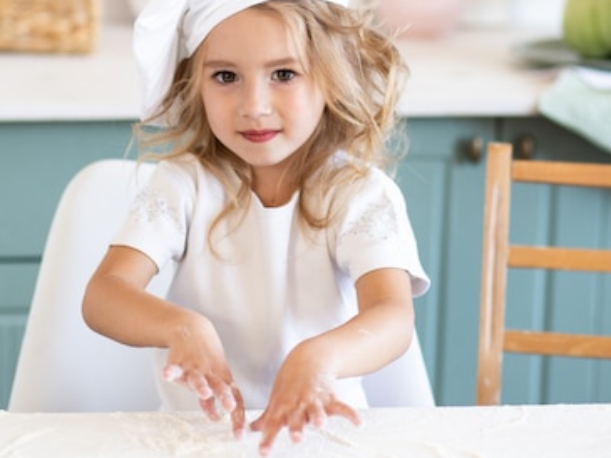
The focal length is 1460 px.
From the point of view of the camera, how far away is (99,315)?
1.30 meters

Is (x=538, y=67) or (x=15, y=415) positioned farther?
(x=538, y=67)

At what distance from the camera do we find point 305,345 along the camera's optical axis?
1.17 m

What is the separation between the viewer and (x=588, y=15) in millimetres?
2258

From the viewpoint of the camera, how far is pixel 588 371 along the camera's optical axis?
2.29 metres

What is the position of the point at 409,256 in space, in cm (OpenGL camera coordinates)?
(10, -3, -137)

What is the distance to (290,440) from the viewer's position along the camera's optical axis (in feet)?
3.60

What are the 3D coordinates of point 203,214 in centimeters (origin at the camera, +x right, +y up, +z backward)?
(-10, 1, -143)

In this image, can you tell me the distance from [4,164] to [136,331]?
875 millimetres

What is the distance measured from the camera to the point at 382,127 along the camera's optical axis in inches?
57.1

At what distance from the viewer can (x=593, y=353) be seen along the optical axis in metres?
1.49

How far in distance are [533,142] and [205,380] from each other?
3.70 ft

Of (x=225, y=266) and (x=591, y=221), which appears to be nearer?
(x=225, y=266)

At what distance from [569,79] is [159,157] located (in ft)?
2.91

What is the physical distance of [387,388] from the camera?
1442 mm

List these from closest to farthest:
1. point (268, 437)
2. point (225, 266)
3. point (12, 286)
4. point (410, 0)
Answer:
point (268, 437)
point (225, 266)
point (12, 286)
point (410, 0)

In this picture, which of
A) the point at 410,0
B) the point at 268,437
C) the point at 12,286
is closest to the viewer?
the point at 268,437

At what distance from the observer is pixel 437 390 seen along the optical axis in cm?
228

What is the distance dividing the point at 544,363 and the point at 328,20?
107 centimetres

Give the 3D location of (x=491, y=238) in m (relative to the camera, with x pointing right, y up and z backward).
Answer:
(0.19, -0.01, -1.46)

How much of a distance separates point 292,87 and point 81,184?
260 millimetres

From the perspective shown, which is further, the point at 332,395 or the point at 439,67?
the point at 439,67

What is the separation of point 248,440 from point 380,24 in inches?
21.1
